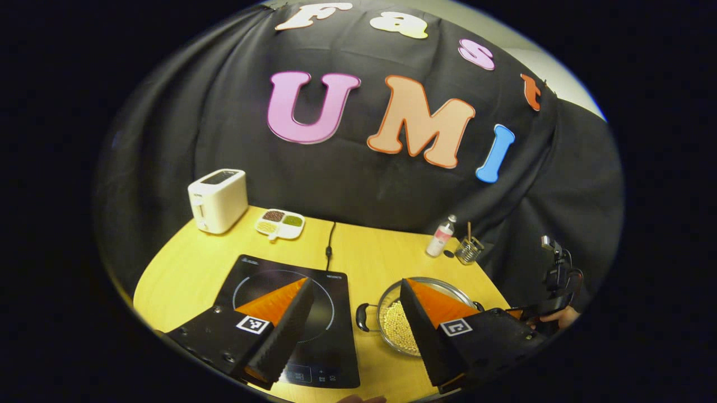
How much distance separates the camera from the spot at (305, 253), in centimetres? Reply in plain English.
I'd say 48.1 centimetres.

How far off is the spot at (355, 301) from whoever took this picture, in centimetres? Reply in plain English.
Roughly 36.4 centimetres from the viewpoint.

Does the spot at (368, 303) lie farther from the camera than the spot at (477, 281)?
no

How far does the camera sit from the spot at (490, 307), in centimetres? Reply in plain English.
Somewhere near 36.4 centimetres.

